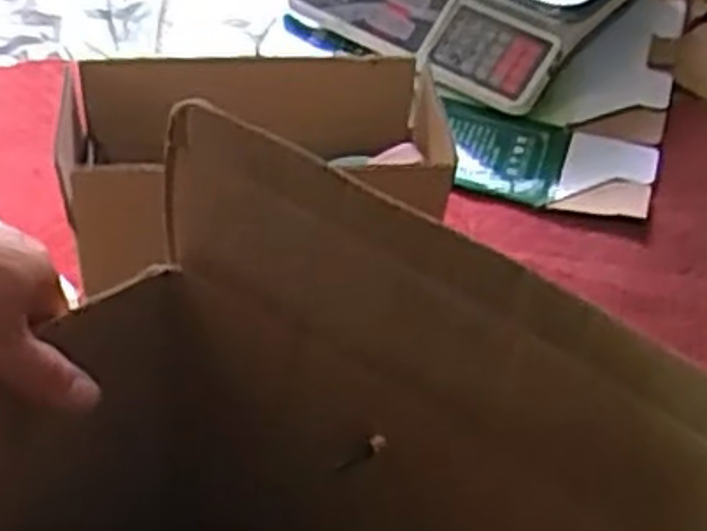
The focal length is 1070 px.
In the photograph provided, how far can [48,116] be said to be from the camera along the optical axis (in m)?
1.105

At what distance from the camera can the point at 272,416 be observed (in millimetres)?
484

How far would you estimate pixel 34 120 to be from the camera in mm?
1116

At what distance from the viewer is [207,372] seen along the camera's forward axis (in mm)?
480

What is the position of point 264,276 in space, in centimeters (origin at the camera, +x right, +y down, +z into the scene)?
(-3.6, 0.4, 42.6)

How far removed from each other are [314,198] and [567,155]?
0.799m

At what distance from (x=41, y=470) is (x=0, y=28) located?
0.872m

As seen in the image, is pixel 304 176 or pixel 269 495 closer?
pixel 304 176

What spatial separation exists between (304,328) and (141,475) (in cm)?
15.1

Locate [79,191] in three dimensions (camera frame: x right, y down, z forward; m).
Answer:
(-0.186, -0.050, 0.720)

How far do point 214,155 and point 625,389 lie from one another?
0.169m

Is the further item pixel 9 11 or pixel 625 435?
pixel 9 11

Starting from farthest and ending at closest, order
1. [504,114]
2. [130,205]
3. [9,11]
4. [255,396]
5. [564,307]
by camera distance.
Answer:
[9,11] > [504,114] > [130,205] > [255,396] > [564,307]

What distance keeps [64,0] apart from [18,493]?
0.881 meters

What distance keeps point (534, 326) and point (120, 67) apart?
53.2 cm

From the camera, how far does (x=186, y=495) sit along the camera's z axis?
20.96 inches

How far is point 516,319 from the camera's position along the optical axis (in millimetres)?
358

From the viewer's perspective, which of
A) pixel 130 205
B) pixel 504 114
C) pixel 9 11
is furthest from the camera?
pixel 9 11

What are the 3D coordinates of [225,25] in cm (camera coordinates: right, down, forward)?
(-15.9, -29.7, 132.1)

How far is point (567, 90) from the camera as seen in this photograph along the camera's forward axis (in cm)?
123.2

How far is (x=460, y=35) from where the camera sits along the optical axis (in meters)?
1.187

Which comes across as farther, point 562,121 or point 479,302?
point 562,121

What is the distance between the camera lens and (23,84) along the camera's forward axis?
1145mm
